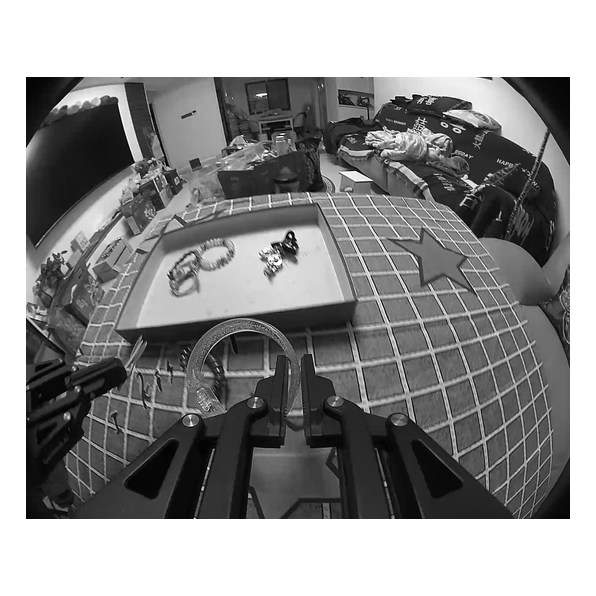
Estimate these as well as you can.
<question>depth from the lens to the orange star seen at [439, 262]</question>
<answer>26.1 centimeters</answer>
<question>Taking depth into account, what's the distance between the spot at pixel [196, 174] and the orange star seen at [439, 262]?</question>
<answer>95.5 centimeters</answer>
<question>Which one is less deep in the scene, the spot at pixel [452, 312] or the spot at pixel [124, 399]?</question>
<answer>The spot at pixel [124, 399]</answer>
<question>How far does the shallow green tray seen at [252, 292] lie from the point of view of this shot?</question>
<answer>24.7 centimeters</answer>
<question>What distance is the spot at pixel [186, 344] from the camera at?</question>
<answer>21.4 centimeters</answer>
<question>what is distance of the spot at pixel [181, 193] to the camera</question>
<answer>217.4 centimeters</answer>
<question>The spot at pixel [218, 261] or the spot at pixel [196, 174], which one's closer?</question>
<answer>The spot at pixel [218, 261]</answer>
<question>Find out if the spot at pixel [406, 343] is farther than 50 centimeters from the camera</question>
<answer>No</answer>
